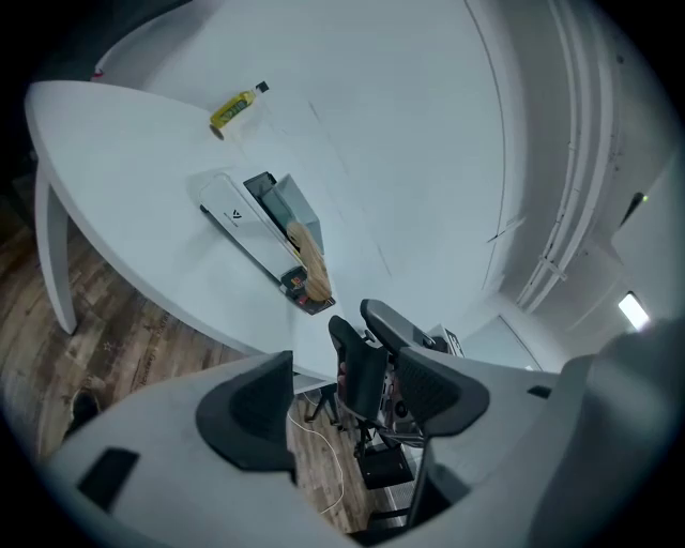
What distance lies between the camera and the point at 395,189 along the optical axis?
2.372ft

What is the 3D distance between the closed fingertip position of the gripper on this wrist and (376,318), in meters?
0.06

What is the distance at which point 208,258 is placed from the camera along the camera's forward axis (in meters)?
0.18

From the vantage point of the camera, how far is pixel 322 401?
1123mm

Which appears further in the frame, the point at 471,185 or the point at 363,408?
the point at 471,185

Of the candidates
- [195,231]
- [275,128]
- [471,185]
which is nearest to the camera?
[195,231]

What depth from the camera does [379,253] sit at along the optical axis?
3.067ft

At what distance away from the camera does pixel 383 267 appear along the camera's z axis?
1009 mm

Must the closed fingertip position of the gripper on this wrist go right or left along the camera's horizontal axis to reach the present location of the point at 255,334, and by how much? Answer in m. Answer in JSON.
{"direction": "left", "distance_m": 0.132}

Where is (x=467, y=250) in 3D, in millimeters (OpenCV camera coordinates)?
(1005, -185, 1111)

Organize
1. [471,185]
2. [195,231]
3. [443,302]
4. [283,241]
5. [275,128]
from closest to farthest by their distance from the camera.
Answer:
[195,231]
[283,241]
[275,128]
[471,185]
[443,302]

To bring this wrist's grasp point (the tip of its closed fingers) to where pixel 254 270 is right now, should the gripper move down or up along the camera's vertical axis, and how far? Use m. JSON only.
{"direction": "up", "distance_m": 0.060}

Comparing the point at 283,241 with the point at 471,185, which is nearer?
the point at 283,241

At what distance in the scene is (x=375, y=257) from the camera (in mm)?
945

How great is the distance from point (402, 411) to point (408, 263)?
999 mm

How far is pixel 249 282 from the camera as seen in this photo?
9.78 inches

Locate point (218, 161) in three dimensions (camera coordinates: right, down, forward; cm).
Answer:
(-30.9, -28.2, 29.4)

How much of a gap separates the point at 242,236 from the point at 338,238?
0.62 metres

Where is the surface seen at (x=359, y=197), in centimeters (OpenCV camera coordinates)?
(7.6, -35.9, 71.4)

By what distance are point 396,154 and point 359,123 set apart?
0.712ft

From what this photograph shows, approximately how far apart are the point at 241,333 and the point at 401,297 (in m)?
1.23

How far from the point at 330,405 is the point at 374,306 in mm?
1697

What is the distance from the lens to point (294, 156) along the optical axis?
55.5 cm

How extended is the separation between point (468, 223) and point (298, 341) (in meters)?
1.27

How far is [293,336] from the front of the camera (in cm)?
28.7

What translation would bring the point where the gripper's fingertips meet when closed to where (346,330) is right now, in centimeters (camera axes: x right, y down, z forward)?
(-0.4, 1.2, 7.2)
